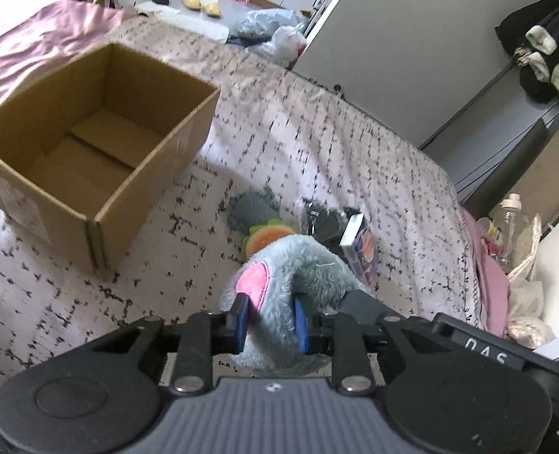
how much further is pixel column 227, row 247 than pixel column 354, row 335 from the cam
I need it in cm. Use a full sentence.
The offset in depth of pixel column 227, row 247 relative to pixel column 354, row 335 is 19.2 centimeters.
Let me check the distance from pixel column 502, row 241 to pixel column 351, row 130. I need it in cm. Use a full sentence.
The segment joining pixel column 502, row 241 and pixel column 351, row 130 has a length of 53.5 centimeters.
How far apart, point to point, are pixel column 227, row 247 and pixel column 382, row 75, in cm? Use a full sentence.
Between pixel column 227, row 247 and pixel column 382, row 75, the distance is 143.1 centimeters.
